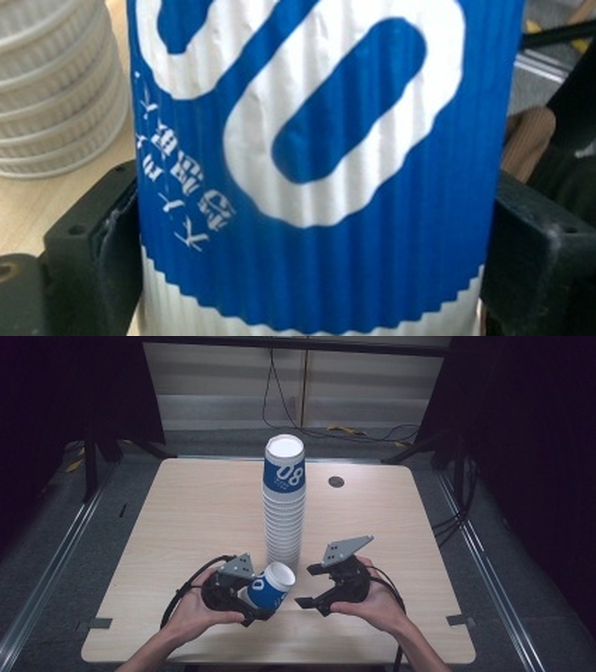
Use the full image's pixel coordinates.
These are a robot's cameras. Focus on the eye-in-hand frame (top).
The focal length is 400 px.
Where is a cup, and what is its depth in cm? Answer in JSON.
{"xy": [314, 146], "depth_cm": 5.0}
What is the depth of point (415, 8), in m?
0.046
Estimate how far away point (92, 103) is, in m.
0.157
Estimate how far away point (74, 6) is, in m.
0.123
